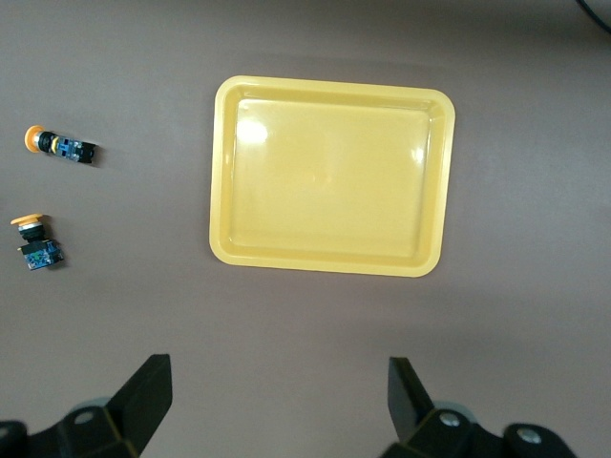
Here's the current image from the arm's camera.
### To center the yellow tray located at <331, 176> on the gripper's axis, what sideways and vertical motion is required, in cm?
Right 5.0 centimetres, up 9.5 centimetres

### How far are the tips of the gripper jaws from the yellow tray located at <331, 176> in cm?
About 41.2 centimetres

